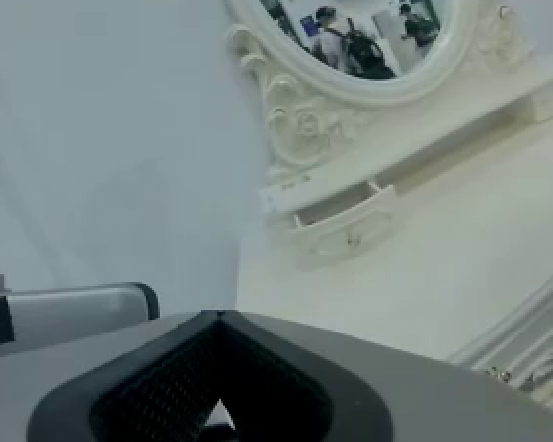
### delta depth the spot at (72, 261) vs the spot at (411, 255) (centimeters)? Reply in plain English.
Along the optical axis, the spot at (72, 261) is offset behind the spot at (411, 255) by 28.8 centimeters.

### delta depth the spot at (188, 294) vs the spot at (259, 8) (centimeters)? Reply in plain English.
Along the optical axis, the spot at (188, 294) is offset behind the spot at (259, 8) by 29.6 centimeters.

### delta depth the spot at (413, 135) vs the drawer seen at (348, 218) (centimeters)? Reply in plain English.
Along the optical axis, the spot at (413, 135) is offset behind the drawer seen at (348, 218) by 9.6 centimeters.

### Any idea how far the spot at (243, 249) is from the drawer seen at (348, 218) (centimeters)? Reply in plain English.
As the crow flies, the spot at (243, 249) to the drawer seen at (348, 218) is 28.7 centimeters.

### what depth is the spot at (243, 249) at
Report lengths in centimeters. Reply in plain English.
The range from the camera to the spot at (243, 249) is 66.0 centimeters.

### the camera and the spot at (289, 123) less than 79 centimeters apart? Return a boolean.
True

